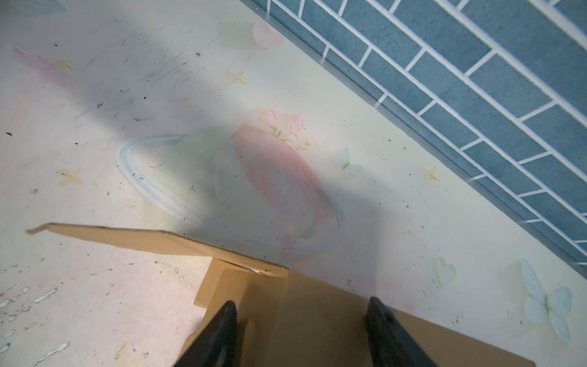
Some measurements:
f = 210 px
Length of the straight line joining the spot at (191, 354) and the spot at (197, 38) in m? No need to be exact. Reply in plain English. 0.37 metres
If I drew a straight line from the spot at (341, 86) to the spot at (379, 169), how long would it be in m? No need to be exact. Reply in plain English. Somewhere around 0.15 metres.
Find the distance between the spot at (134, 73) and the spot at (478, 208). In m, please. No need to be exact. Reply in plain English. About 0.55 metres apart.
I'd like to know which is nearer the camera: the spot at (191, 354) or the spot at (478, 208). Reply in plain English. The spot at (191, 354) is in front.
Checking: how far is the spot at (197, 38) from my camera right now in m? No need to be exact. Reply in plain English. Somewhere near 0.30 metres.
The spot at (341, 86) closer than the spot at (134, 73)? Yes or no? no
From this vantage point, how far off is the spot at (394, 122) in m? No need to be exact. Reply in plain English. Somewhere near 0.36 metres.
What distance is the spot at (379, 169) from the camera at in m? No need to be exact. Reply in plain English. The depth is 0.32 metres.
